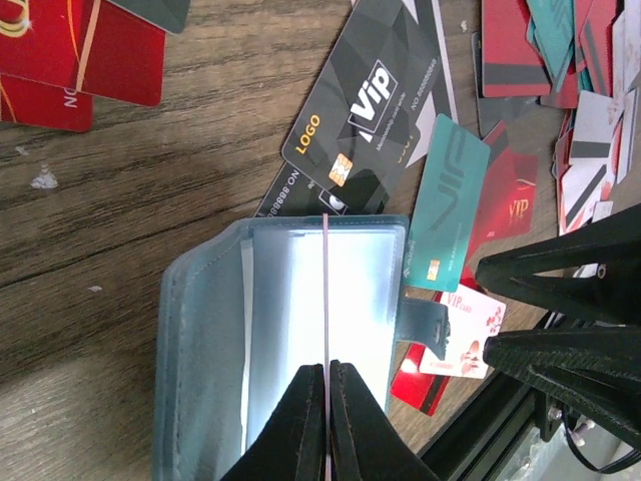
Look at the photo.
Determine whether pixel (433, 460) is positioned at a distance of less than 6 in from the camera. No.
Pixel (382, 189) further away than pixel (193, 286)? Yes.
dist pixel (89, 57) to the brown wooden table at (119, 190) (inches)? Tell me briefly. ~1.3 in
